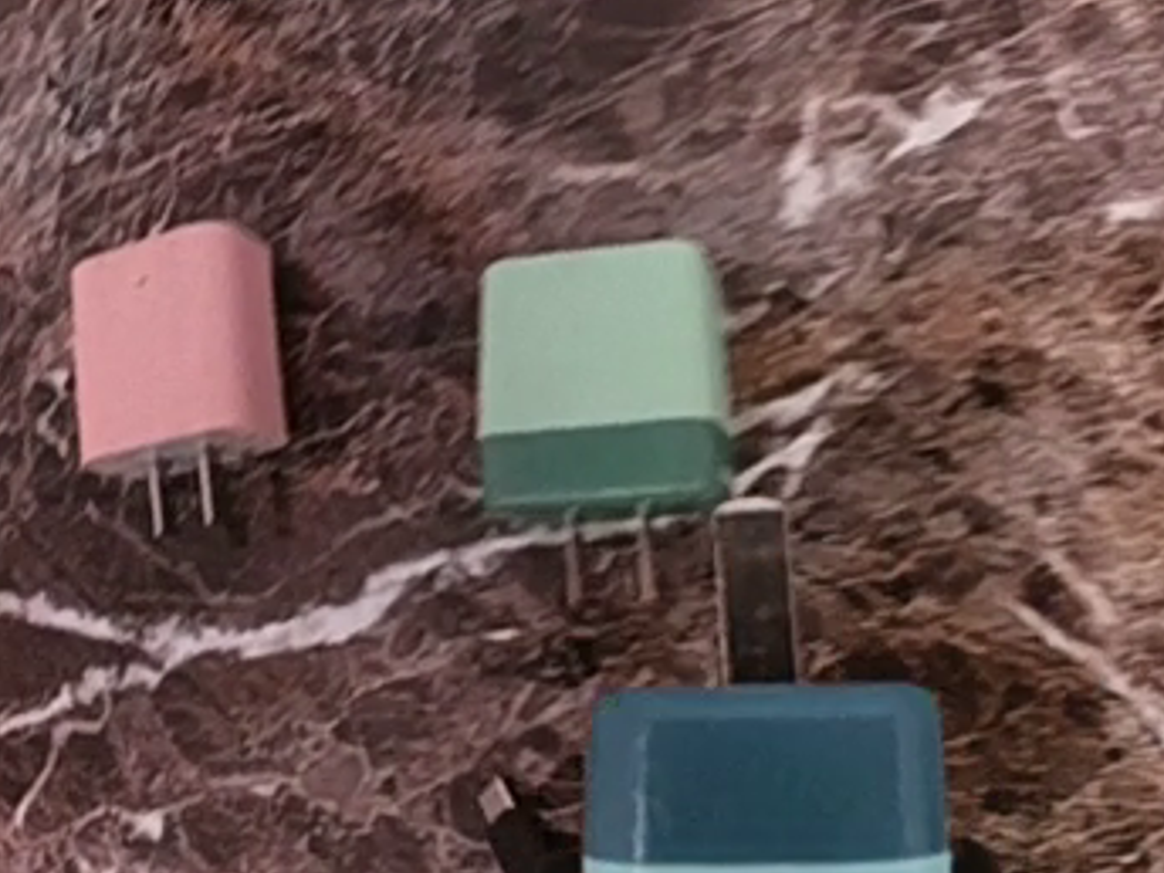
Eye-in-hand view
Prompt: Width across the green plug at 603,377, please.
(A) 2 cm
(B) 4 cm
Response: (B) 4 cm

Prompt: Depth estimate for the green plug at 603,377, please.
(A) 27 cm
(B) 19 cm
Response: (B) 19 cm

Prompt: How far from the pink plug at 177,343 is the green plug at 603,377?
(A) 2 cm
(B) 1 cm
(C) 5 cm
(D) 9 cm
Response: (D) 9 cm

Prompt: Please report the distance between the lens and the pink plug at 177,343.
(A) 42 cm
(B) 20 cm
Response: (B) 20 cm

